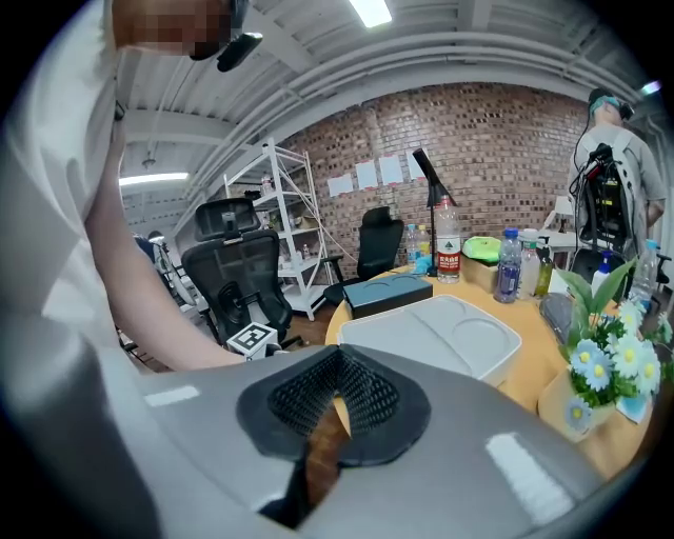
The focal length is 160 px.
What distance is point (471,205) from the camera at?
roughly 1.23 m
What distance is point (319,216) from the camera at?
roughly 1.99 m
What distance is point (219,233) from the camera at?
roughly 0.64 m
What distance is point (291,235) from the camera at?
roughly 1.50 m
